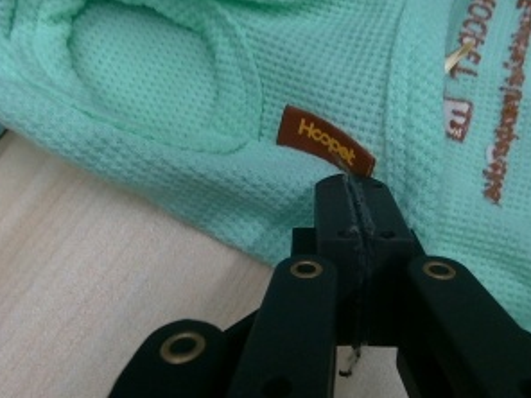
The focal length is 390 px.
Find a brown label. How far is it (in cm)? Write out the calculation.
Position in the image: (307, 133)
Endpoints: (281, 123), (374, 159)
Apparent size = √((374 − 281)² + (159 − 123)²) = 100 px
Actual size ≈ 2.5 cm
Distance = focal length × actual size ÷ apparent size = 390 × 2.5 ÷ 100 = 9.8 cm
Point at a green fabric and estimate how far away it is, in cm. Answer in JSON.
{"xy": [140, 65], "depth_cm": 10.6}
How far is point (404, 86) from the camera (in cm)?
10.8
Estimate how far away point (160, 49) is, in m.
0.109
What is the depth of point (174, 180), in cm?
9.0
